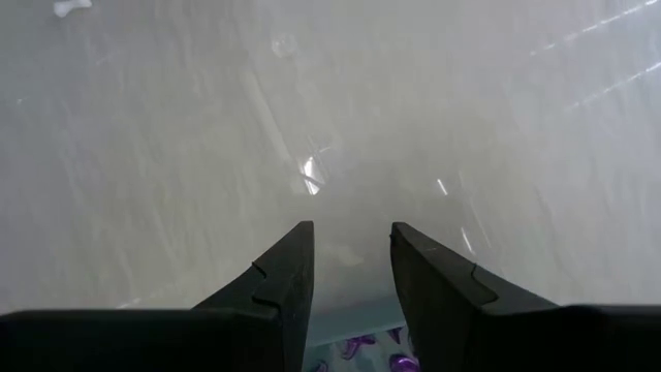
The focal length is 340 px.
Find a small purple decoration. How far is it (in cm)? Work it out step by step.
Position in the image: (354, 342)
Endpoints: (341, 354), (371, 334)
Size in the image = √((371 - 341)² + (354 - 334)²) = 36 px
Actual size ≈ 2.2 cm
Distance from the camera = focal length · actual size / size in the image = 340 · 2.2 / 36 = 20.8 cm
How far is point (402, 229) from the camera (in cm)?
10.1
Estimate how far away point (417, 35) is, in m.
0.200
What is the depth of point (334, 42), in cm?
20.6
